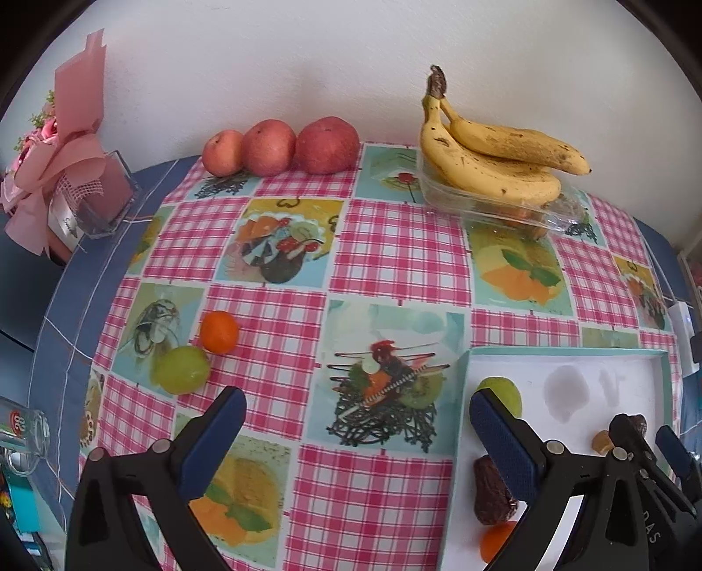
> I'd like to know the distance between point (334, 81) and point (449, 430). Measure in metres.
Just about 0.406 metres.
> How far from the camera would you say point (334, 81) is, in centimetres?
Around 25.7 centimetres.
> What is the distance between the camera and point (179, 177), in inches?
13.6 inches, roughly.
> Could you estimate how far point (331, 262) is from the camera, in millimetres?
Point (331, 262) sits about 240 millimetres away.
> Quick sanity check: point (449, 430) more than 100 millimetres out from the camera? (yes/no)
yes
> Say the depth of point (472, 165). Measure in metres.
The depth is 0.197 metres.
